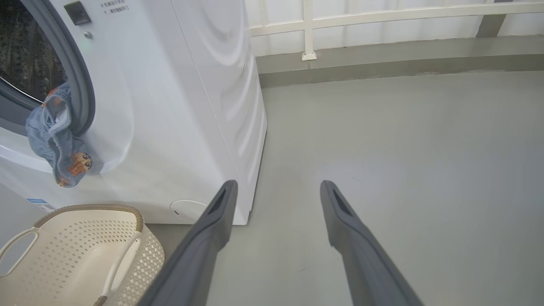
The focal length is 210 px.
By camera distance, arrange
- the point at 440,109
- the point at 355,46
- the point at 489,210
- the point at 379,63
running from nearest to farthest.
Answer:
1. the point at 489,210
2. the point at 440,109
3. the point at 379,63
4. the point at 355,46

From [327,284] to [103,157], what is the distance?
483 mm

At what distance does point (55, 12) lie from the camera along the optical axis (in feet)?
0.706

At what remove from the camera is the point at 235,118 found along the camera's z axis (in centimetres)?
42.1

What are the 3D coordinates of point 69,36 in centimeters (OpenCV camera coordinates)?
(-24.7, -14.1, 23.6)

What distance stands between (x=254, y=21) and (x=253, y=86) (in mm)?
485

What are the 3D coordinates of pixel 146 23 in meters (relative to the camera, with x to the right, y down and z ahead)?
(-0.127, -0.130, 0.203)

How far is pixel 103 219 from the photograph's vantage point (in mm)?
462

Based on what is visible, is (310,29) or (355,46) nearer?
(310,29)

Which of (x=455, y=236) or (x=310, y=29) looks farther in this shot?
(x=310, y=29)

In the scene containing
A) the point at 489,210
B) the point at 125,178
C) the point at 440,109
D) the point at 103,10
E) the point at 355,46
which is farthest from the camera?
the point at 355,46

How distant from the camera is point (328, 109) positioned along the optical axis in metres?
0.804

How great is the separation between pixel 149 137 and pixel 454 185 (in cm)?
66.3

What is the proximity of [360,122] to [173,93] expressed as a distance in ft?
2.065

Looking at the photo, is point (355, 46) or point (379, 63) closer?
point (379, 63)

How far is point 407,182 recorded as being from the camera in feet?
1.703

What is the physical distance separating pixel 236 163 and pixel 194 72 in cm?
20.1

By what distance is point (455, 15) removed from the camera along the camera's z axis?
81.0 cm

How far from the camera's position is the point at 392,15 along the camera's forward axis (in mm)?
834

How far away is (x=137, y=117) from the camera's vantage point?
28.6 centimetres

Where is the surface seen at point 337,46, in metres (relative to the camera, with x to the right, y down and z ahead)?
(0.327, -0.529, 1.025)

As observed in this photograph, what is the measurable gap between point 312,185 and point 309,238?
146 mm

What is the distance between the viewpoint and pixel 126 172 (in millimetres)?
377
